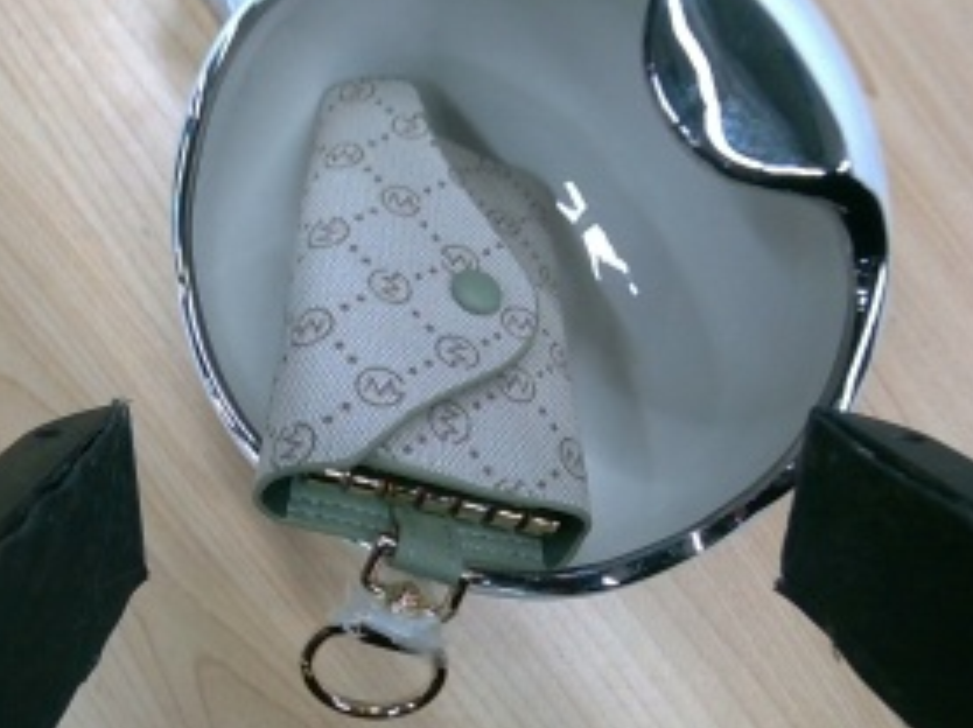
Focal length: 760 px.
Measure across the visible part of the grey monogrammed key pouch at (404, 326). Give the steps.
Actual size: about 5.7 cm
Edge pixels: (288, 308), (564, 353)
Size in pixels = sqrt((564 - 288)^2 + (353 - 308)^2) = 280 px
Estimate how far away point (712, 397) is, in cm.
15.5
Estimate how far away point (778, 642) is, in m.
0.226
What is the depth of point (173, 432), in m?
0.212
